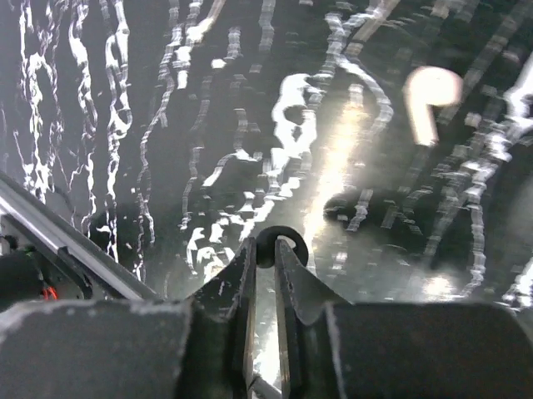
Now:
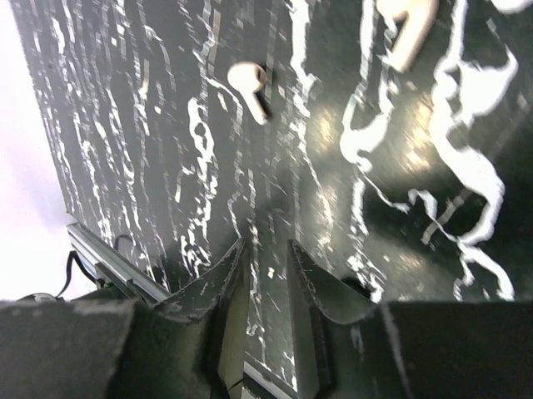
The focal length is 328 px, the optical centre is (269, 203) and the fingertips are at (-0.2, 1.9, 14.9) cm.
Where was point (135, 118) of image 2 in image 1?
[163, 59]
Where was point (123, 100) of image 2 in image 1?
[148, 28]
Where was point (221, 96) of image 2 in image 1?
[357, 87]
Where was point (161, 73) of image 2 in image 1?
[249, 19]
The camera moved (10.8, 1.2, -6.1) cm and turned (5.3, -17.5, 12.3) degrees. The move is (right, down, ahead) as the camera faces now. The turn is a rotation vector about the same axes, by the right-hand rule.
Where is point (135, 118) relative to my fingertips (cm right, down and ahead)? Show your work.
Match in image 1: (163, 59)
Lens distortion: small
Without the rotation = (163, 59) rotated by (-5.3, 17.5, -12.3) degrees = (245, 114)
Disparity in x = 245 - 135 = 110 px
Pixels from centre = 245 - 269 = -24 px
Depth = (focal length * move right - pixels from centre * move ahead) / disparity = (328 * 10.8 - (-24) * (-6.1)) / 110 = (3542.4 - 146.4) / 110 = 3396 / 110 = 30.9 cm
Right of the camera: about -12.8 cm
Down from the camera: about -8.0 cm
Offset = (right, down, depth) - fingertips = (-12.8, -8.0, 30.9) - (-0.2, 1.9, 14.9) = (-12.6, -9.9, 16.0) cm
Between the fingers? no
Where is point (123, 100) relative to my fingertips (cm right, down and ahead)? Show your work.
Match in image 1: (148, 28)
Lens distortion: small
Without the rotation = (148, 28) rotated by (-5.3, 17.5, -12.3) degrees = (228, 92)
Disparity in x = 228 - 123 = 105 px
Pixels from centre = 228 - 269 = -41 px
Depth = (focal length * move right - pixels from centre * move ahead) / disparity = (328 * 10.8 - (-41) * (-6.1)) / 105 = (3542.4 - 250.1) / 105 = 3292.3 / 105 = 31.4 cm
Right of the camera: about -14.1 cm
Down from the camera: about -10.0 cm
Offset = (right, down, depth) - fingertips = (-14.1, -10.0, 31.4) - (-0.2, 1.9, 14.9) = (-13.9, -11.9, 16.5) cm
Between the fingers? no
